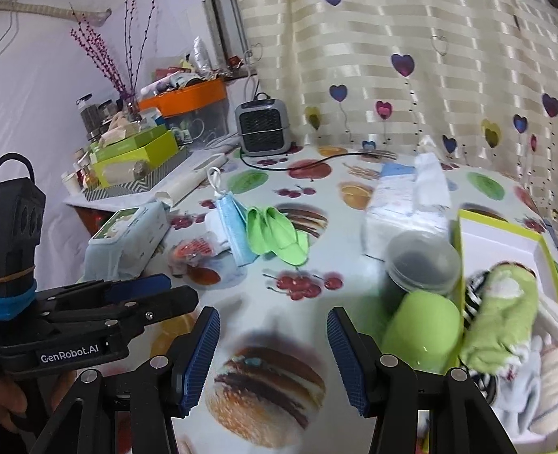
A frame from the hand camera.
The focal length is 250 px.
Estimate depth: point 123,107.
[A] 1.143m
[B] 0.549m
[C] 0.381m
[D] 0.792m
[D] 0.792m
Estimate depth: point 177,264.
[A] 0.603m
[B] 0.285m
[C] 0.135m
[B] 0.285m
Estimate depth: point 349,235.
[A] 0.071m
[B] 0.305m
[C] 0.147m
[B] 0.305m
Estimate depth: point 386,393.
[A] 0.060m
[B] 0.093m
[A] 0.060m
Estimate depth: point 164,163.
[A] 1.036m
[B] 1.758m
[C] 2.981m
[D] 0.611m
[D] 0.611m
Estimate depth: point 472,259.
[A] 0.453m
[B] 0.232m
[B] 0.232m
